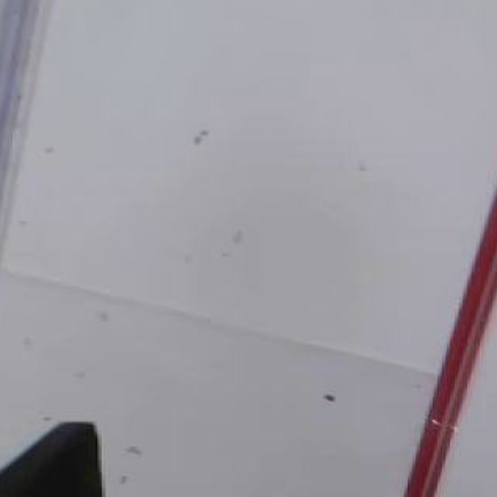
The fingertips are 13.7 centimetres off the table.
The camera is 24.7 centimetres above the table.
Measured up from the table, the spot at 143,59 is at 0.0 centimetres.
